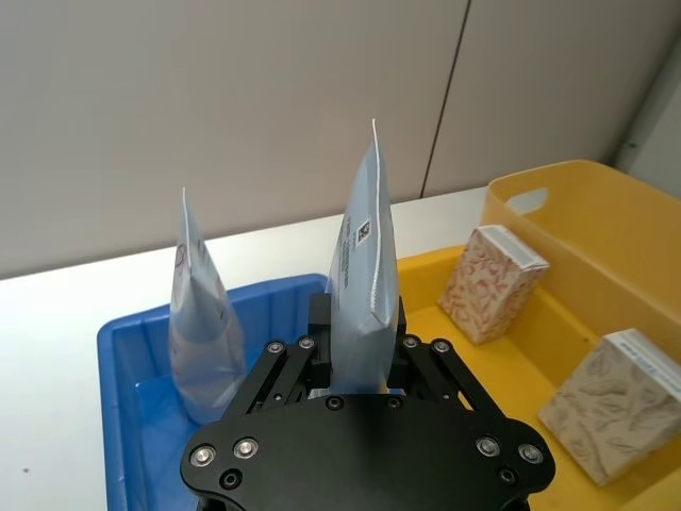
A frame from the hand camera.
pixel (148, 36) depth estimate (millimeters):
336
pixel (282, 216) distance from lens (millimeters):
527
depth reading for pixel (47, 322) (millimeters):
368
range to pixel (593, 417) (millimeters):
308
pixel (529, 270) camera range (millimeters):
350
